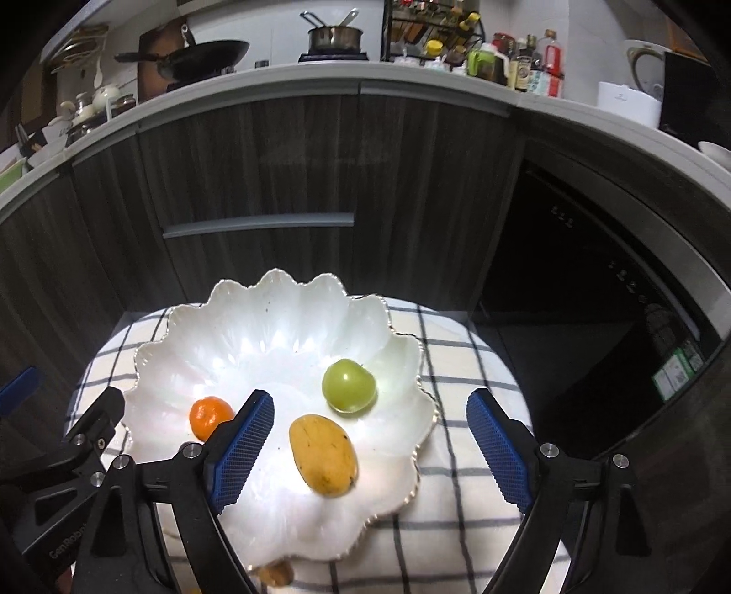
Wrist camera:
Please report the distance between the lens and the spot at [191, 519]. approx. 4.3 cm
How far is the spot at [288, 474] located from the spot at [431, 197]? approx. 66.0 cm
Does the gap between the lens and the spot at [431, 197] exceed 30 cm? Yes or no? yes
